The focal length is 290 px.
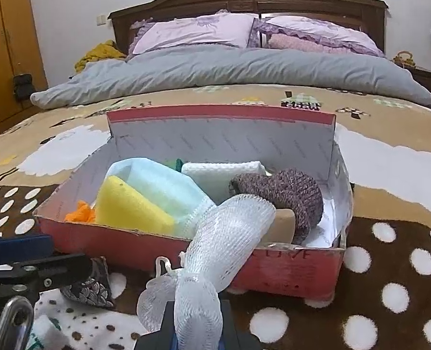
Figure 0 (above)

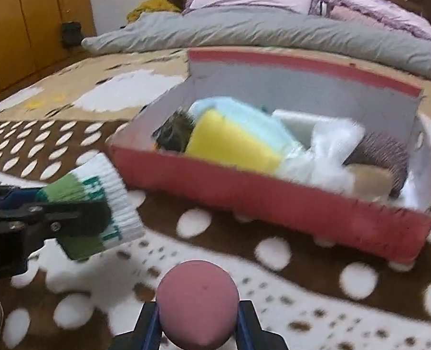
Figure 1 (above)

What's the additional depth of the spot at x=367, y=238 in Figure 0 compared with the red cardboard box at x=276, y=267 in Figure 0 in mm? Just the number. 55
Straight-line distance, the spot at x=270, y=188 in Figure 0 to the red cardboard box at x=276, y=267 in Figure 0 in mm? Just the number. 68
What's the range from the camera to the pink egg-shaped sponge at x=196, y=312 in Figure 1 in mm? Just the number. 101
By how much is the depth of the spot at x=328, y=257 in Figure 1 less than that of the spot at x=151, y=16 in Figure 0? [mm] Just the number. 1903
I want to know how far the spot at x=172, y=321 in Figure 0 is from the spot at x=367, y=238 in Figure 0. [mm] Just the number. 217
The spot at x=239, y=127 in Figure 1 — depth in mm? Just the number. 216
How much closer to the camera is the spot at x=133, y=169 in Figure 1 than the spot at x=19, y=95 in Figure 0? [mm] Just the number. 1876
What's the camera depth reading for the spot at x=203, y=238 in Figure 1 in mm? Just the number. 213
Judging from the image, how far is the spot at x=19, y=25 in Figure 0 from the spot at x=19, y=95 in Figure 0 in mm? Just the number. 726
